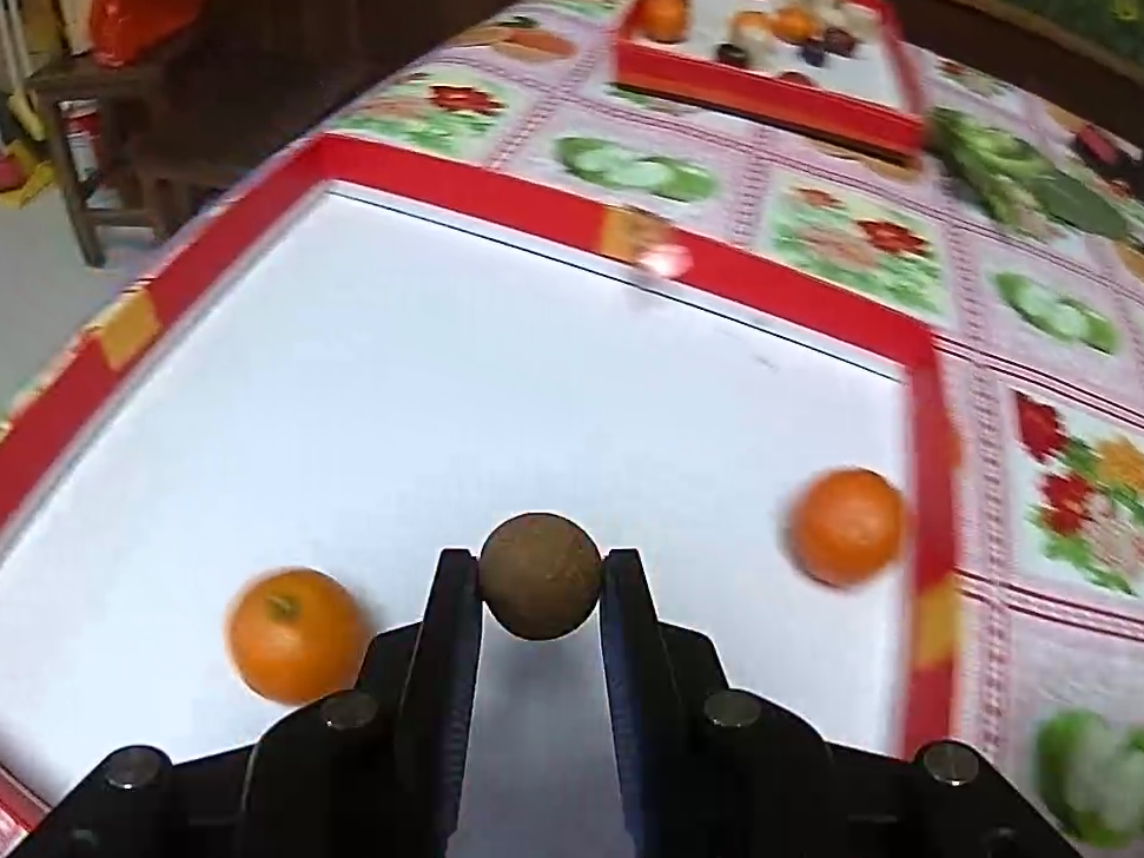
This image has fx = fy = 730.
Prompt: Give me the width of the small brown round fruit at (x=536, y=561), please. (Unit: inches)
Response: Looks like 0.8 in.

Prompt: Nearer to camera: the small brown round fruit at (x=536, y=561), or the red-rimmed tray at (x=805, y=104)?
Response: The small brown round fruit is closer.

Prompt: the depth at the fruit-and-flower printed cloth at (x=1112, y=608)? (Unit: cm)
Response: Around 19.6 cm.

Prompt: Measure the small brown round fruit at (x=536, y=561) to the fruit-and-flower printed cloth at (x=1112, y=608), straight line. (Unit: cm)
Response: Roughly 23.4 cm in a straight line.

